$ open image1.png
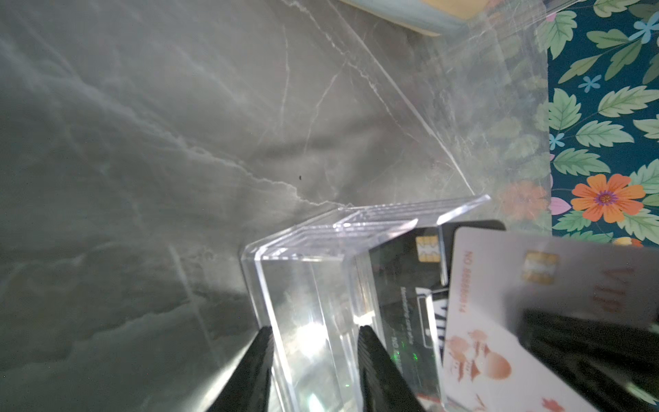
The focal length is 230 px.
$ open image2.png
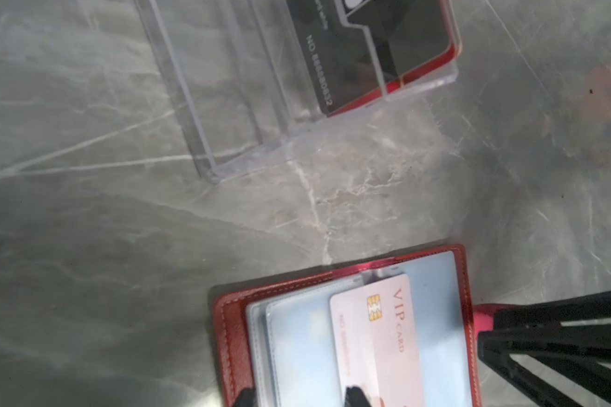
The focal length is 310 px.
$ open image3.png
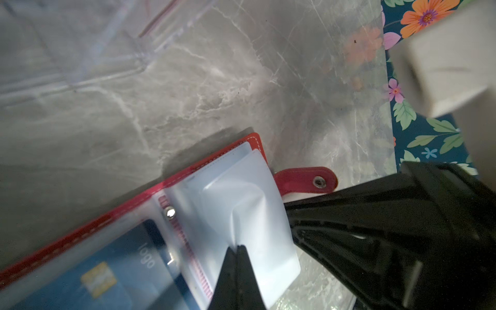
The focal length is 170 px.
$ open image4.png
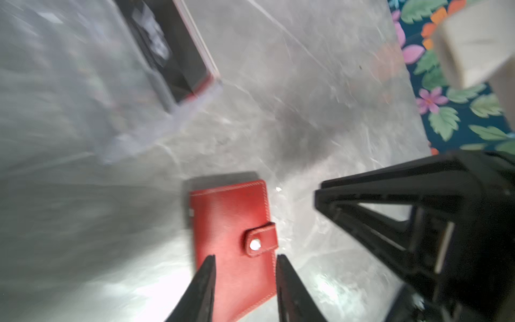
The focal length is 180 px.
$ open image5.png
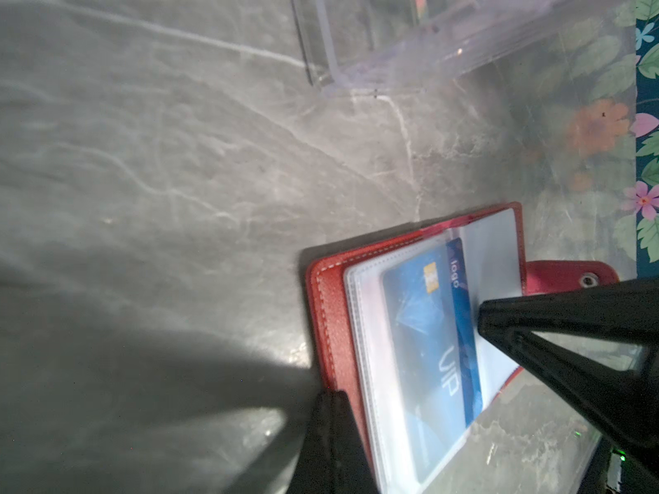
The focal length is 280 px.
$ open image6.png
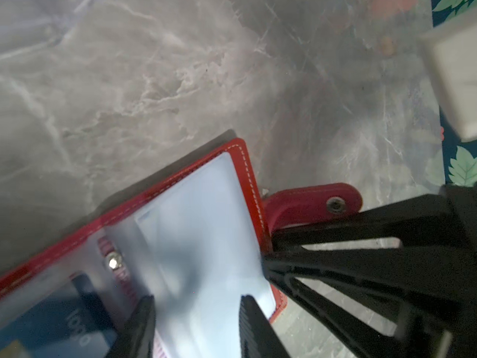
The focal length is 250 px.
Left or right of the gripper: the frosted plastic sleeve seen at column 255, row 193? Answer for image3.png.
Relative to the gripper, the frosted plastic sleeve seen at column 255, row 193 is on the right.
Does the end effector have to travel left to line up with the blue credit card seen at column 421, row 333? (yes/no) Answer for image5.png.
no
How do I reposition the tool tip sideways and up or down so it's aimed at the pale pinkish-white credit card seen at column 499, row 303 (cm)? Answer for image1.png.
Aiming the tool tip at the pale pinkish-white credit card seen at column 499, row 303 without moving forward requires 6.8 cm to the right and 2.0 cm up.
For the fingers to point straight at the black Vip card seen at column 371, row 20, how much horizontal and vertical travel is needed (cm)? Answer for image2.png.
The gripper is lined up with the black Vip card seen at column 371, row 20 once it moves 2.6 cm to the right and 10.0 cm up.
